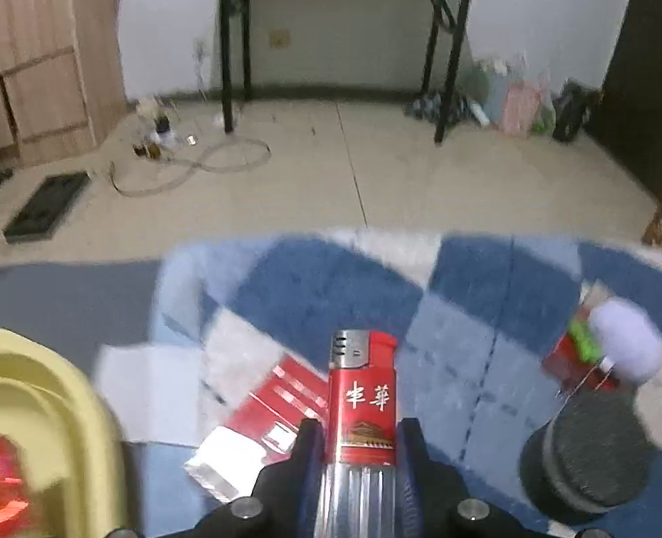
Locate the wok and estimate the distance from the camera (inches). This image doesn't seem to have a wok in it.
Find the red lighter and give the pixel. (362,402)
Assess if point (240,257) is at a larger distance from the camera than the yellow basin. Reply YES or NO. YES
